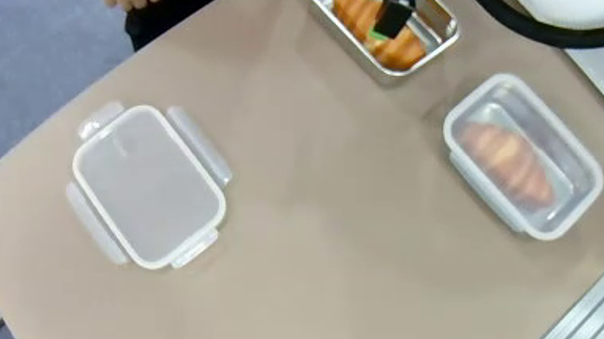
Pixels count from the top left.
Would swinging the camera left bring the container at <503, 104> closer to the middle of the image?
no

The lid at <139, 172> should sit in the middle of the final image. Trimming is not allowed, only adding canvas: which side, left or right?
left

